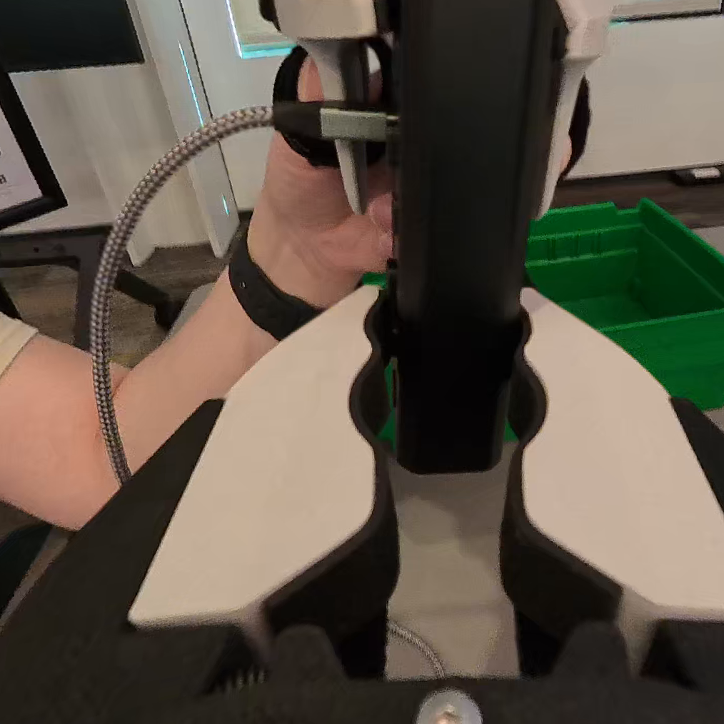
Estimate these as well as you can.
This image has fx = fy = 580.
Q1. Compare the depth of the silver-and-black USB plug near (343, 121) and the surface at (581, 51); which is closer to the camera?
A1. surface at (581, 51)

Q2. Quick one: depth of the surface at (532, 134), in cm? Number only.
A2. 8.7

Q3. Which is at a greater distance from the camera, the surface at (415, 96) or the surface at (320, 357)?
A3. surface at (320, 357)

Q4. how far is the surface at (220, 35) from the silver-and-black USB plug near (343, 121) in real life
I need it in cm. Number only.
A4. 284.1

Q5. Say the depth of the surface at (593, 6). I need it in cm. Number only.
A5. 9.3

Q6. How far back from the lens is the surface at (220, 35), in cm? Number only.
A6. 253.4

Q7. Give the depth of the surface at (506, 207) relative to the camera. I need it in cm. Number only.
A7. 9.3

